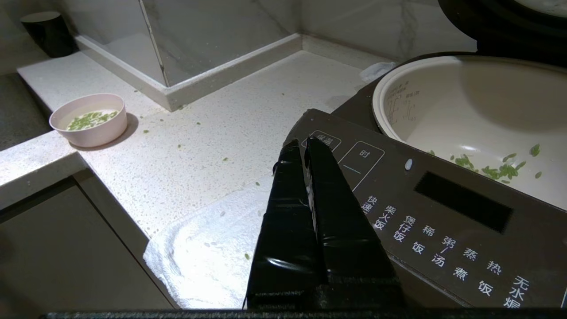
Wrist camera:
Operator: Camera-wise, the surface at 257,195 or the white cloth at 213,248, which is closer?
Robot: The white cloth at 213,248 is nearer.
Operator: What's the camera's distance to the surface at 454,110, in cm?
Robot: Looks like 36.0 centimeters.
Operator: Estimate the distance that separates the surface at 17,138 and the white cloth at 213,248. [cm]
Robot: Close to 83.3 centimeters.
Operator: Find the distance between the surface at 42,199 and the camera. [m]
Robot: Close to 0.496 meters.
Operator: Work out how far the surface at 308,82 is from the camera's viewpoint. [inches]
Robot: Somewhere near 25.5 inches.
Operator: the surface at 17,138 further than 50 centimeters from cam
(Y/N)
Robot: Y
